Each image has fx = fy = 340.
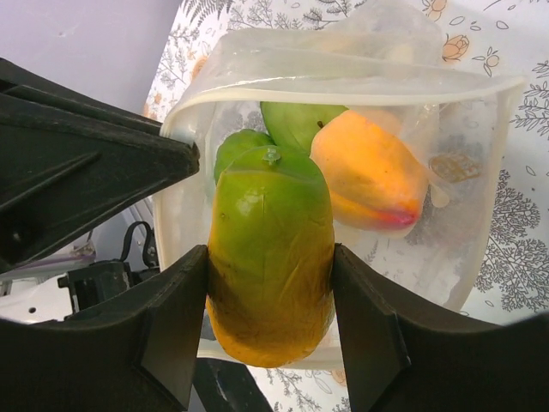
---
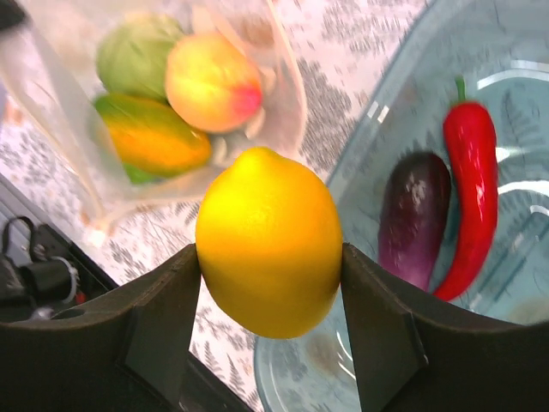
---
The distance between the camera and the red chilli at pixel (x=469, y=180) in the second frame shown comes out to 0.22 metres.
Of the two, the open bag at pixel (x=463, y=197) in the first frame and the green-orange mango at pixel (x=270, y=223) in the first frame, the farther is the open bag.
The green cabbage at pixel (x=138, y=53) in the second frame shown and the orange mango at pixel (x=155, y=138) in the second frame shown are 0.08 metres apart.
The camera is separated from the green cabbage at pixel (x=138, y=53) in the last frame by 0.29 metres.
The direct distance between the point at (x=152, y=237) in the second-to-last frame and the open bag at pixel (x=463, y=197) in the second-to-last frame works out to 0.46 metres.
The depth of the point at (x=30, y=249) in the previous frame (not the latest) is 0.13 metres.
